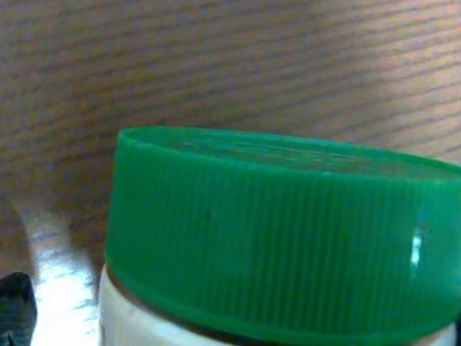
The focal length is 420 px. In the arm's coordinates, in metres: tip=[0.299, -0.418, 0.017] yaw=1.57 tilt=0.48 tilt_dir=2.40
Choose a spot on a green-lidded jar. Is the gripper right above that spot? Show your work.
Green-lidded jar: at (284, 239)
Spot straight below the gripper: (197, 263)
Offset right in the picture ~ -0.004 m
Offset up in the picture ~ 0.026 m
Picture right, in the arm's axes = (cos(yaw), sin(yaw)) = (cos(1.57), sin(1.57)) = (0.001, 1.000)
Picture up, in the arm's axes = (-sin(yaw), cos(yaw)) = (-1.000, 0.001)
Move = offset right * picture right + offset up * picture up = -0.004 * (0.001, 1.000) + 0.026 * (-1.000, 0.001) = (-0.026, -0.004) m
Goal = tip + move = (0.299, -0.418) + (-0.026, -0.004) = (0.273, -0.422) m
Length of the move = sqrt((-0.026)**2 + (-0.004)**2) = 0.026 m
Lined up (within 0.02 m)? 0.026 >= 0.02, so no
